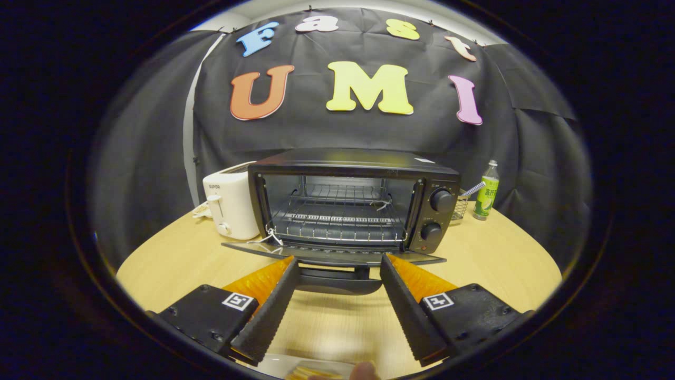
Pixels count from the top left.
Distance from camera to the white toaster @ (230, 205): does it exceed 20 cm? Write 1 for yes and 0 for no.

1

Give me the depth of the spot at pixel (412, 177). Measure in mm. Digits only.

216

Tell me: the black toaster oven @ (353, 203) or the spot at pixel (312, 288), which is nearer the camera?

spot at pixel (312, 288)

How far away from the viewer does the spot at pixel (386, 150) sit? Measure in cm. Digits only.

60.3

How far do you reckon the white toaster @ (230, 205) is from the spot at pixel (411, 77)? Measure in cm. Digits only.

83.6

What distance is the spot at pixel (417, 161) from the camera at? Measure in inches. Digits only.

10.6

